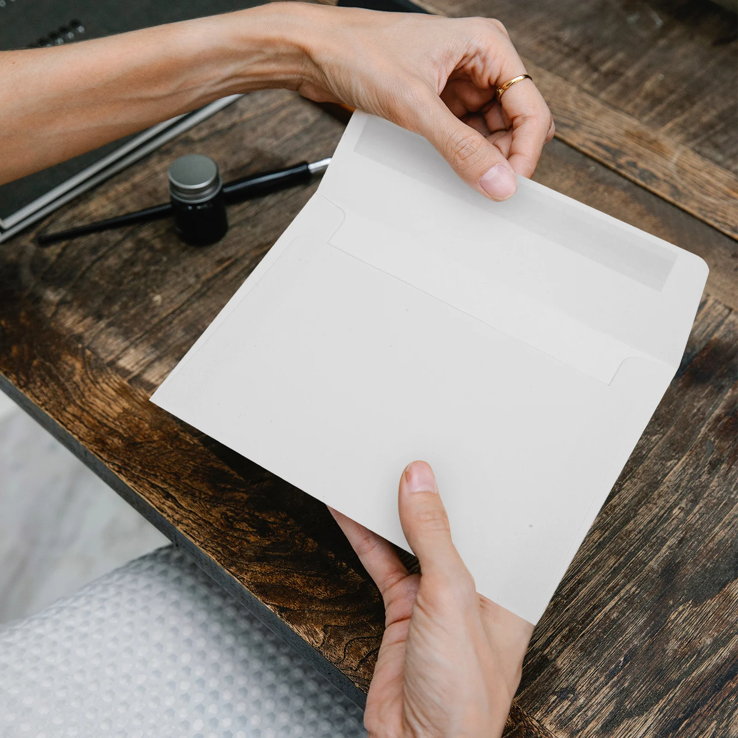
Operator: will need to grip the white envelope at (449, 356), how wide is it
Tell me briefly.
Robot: I'd say 19.7 centimeters.
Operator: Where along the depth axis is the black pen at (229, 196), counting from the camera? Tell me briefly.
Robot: I'd say 45.4 centimeters.
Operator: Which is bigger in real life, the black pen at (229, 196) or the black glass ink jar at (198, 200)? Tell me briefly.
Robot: The black pen is the larger one.
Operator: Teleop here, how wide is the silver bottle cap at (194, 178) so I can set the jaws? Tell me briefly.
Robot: Just about 2.5 centimeters.
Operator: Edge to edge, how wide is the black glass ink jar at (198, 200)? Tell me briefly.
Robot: roughly 2.5 centimeters
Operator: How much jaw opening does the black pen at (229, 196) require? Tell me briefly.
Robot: Close to 1.0 centimeters.
